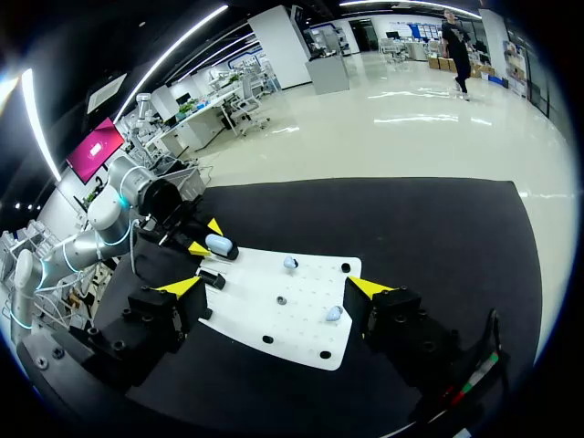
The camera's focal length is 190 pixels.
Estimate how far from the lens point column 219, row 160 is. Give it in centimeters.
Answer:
282.4cm
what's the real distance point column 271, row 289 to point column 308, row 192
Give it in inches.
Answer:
8.2in
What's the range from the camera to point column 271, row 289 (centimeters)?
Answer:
27.5cm
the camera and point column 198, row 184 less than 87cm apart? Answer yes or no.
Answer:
Yes
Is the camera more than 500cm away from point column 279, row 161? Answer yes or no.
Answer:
No
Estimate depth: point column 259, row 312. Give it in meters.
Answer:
0.256m
